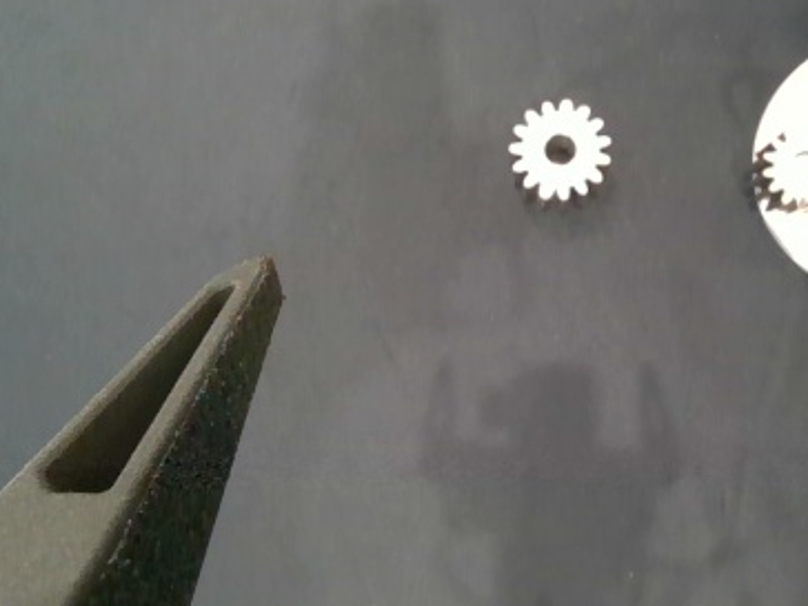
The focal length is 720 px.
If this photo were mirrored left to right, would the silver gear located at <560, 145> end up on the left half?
yes
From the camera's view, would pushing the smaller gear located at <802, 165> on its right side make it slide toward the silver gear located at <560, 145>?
yes
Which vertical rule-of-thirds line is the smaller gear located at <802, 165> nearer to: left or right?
right
